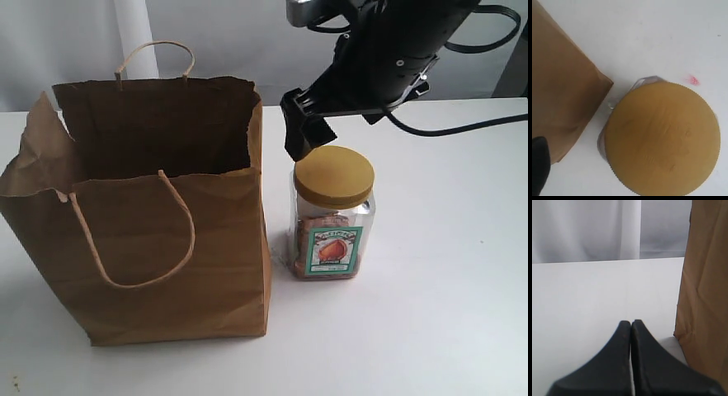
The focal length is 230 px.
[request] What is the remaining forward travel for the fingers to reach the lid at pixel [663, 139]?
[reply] 0.060 meters
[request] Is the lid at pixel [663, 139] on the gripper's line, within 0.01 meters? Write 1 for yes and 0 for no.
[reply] 0
